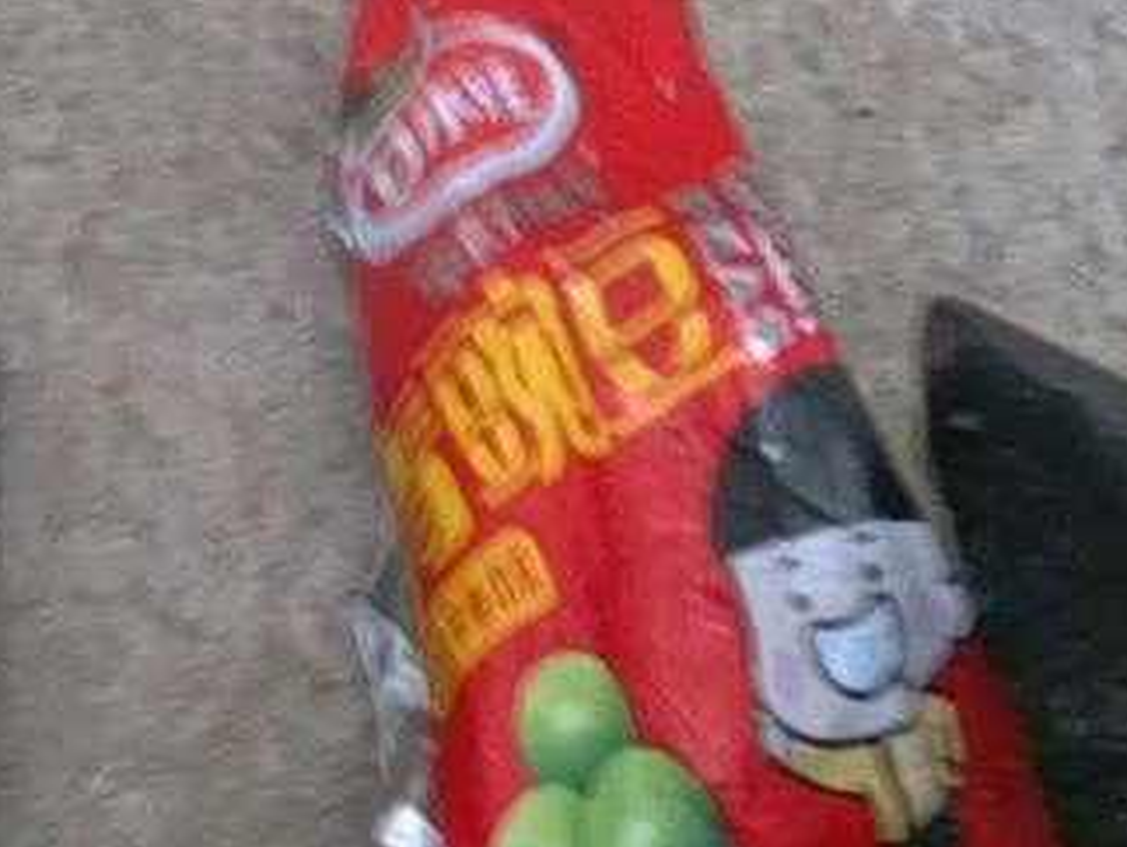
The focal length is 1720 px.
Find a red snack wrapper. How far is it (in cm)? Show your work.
Location: (694, 712)
Edge pixels: (363, 619), (919, 508)
Apparent size = sqrt((919 - 363)^2 + (619 - 508)^2) = 567 px
Actual size ≈ 4.3 cm
Depth = focal length * actual size / apparent size = 1720 * 4.3 / 567 = 13.0 cm
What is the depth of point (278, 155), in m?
0.152
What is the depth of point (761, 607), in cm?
12.3
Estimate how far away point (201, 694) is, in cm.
13.8
